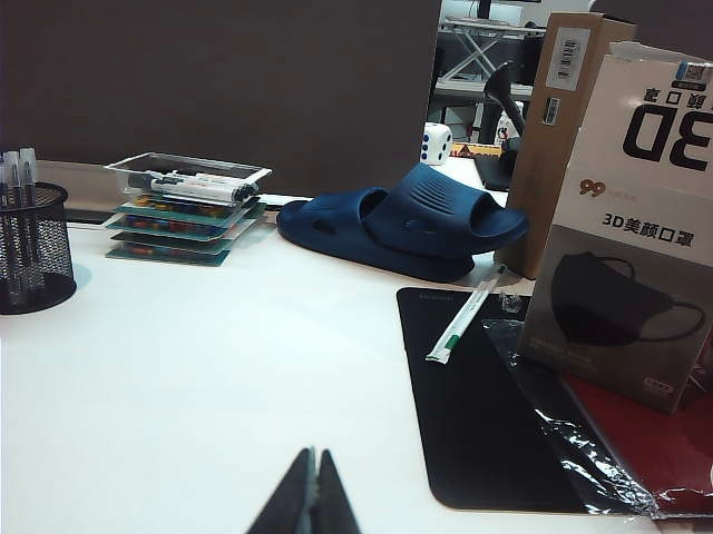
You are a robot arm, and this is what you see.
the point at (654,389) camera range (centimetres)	38.7
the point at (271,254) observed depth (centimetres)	62.6
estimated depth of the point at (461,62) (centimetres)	370.7
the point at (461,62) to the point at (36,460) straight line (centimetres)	386.6
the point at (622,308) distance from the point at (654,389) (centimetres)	6.8
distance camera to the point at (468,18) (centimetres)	361.0
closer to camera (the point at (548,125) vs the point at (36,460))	point at (36,460)
